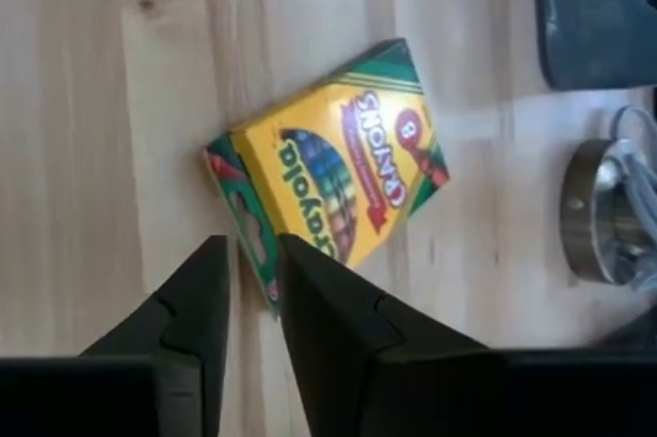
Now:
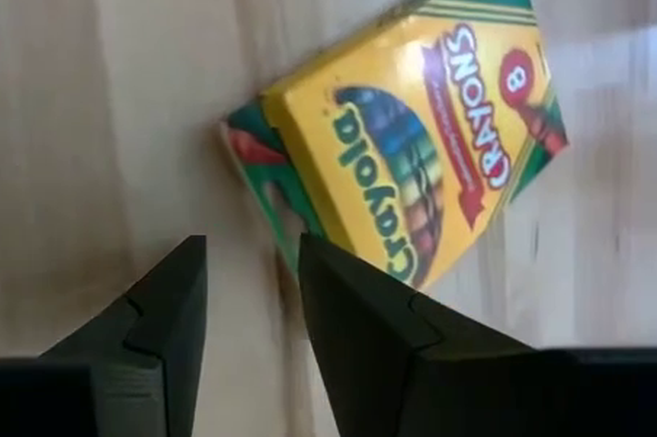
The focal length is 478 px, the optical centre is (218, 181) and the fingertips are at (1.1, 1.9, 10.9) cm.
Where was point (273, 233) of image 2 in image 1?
[237, 229]
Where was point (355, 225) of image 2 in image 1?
[293, 224]
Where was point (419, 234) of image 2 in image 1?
[339, 234]
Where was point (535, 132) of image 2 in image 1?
[424, 169]
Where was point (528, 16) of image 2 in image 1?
[416, 87]
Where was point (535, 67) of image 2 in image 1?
[423, 122]
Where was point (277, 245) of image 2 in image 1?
[239, 238]
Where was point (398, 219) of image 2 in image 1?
[323, 223]
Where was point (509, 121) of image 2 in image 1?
[404, 159]
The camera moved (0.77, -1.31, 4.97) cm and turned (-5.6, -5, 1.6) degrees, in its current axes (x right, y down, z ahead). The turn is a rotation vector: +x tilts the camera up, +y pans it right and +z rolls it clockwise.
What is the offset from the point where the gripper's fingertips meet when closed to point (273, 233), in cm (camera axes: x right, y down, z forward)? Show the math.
Same point in image 1: (237, 229)
Lens distortion: small
With the camera's turn undone = (237, 229) rotated by (5.6, 5, -1.6) degrees = (280, 181)
Parallax in y = 181 - 233 = -52 px
Pixels from centre = 181 - 181 = 0 px
Depth = (focal length * move down - pixels from centre * move ahead) / parallax = (478 * (-1.31) - 0 * 4.97) / (-52) = (-626.18 - 0) / (-52) = -626.18 / (-52) = 12.0 cm
Right of the camera = (x - centre x) * depth / focal length = (273 - 218) * 12.0 / 478 = 1.4 cm
Down from the camera = (y - centre y) * depth / focal length = (233 - 181) * 12.0 / 478 = 1.3 cm
Offset = (right, down, depth) - fingertips = (1.4, 1.3, 12.0) - (1.1, 1.9, 10.9) = (0.3, -0.6, 1.1) cm
Between the fingers? maybe
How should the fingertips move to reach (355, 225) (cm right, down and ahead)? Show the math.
Same point in image 1: (293, 224)
Lens distortion: small
With the camera's turn undone = (293, 224) rotated by (5.6, 5, -1.6) degrees = (337, 175)
Parallax in y = 175 - 225 = -50 px
Pixels from centre = 175 - 181 = -6 px
Depth = (focal length * move down - pixels from centre * move ahead) / parallax = (478 * (-1.31) - (-6) * 4.97) / (-50) = (-626.18 - (-29.82)) / (-50) = -596.36 / (-50) = 11.9 cm
Right of the camera = (x - centre x) * depth / focal length = (355 - 218) * 11.9 / 478 = 3.4 cm
Down from the camera = (y - centre y) * depth / focal length = (225 - 181) * 11.9 / 478 = 1.1 cm
Offset = (right, down, depth) - fingertips = (3.4, 1.1, 11.9) - (1.1, 1.9, 10.9) = (2.3, -0.8, 1.0) cm
Between the fingers? maybe
